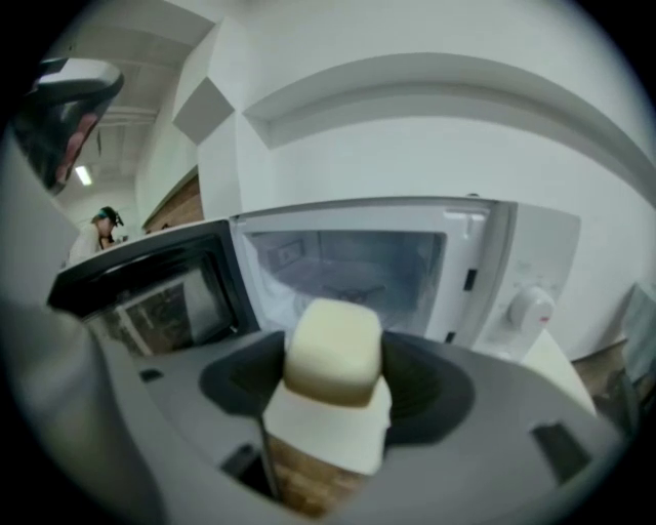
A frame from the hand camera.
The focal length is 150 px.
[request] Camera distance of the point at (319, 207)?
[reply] about 0.160 meters
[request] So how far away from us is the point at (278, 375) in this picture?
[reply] about 0.078 meters
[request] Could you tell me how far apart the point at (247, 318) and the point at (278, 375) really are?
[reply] about 0.223 meters
